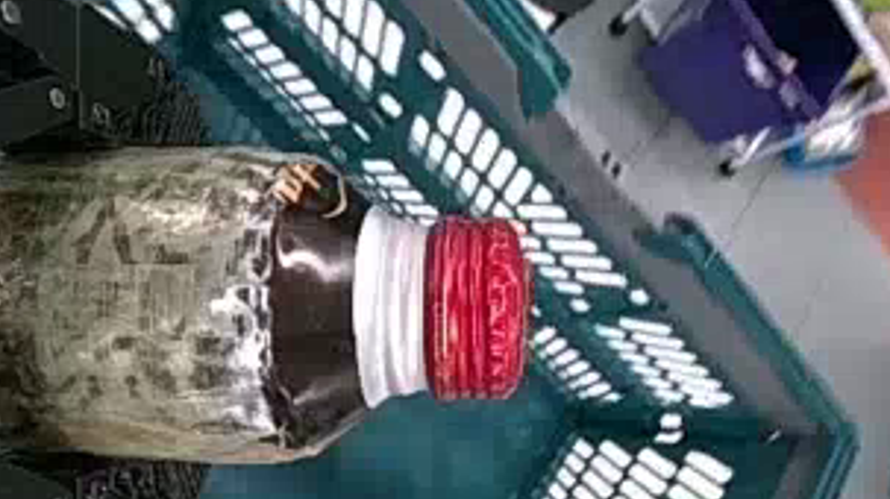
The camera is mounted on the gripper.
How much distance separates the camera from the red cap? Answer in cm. 13.3cm.
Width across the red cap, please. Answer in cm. 2.3cm.
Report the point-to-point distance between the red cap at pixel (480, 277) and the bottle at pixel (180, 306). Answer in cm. 5.9cm.
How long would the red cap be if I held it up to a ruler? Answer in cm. 3.8cm.
